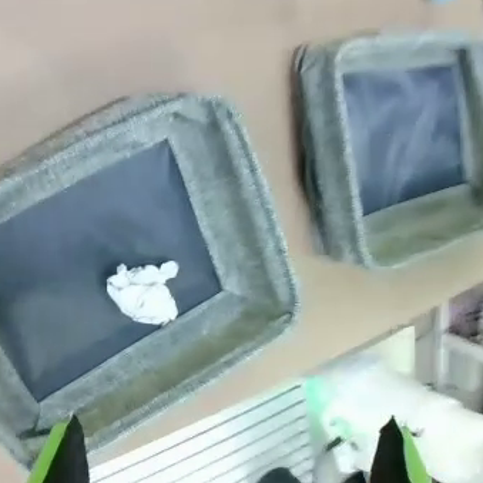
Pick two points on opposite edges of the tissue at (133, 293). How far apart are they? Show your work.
Actual size ≈ 5.6 cm
Edge pixels: (107, 293), (170, 293)
Apparent size = 170 - 107 = 63 px
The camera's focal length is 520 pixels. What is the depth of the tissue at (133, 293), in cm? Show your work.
Depth = focal length · actual size / apparent size = 520 · 5.6 / 63 = 46.2 cm
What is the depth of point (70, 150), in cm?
37.6
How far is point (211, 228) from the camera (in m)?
0.471
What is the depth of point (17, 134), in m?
0.405
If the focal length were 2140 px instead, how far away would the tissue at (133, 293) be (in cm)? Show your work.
Depth = focal length · actual size / apparent size = 2140 · 5.6 / 63 = 190.2 cm
